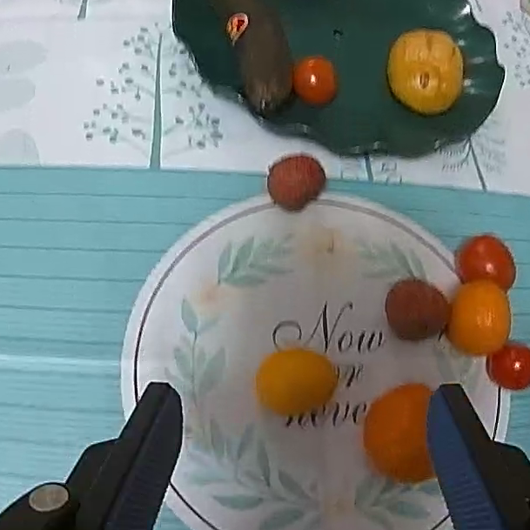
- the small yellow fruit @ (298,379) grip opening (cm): 4
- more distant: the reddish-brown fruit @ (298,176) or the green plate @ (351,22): green plate
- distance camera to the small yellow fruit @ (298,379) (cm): 23
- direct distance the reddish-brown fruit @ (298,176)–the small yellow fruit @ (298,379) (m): 0.11
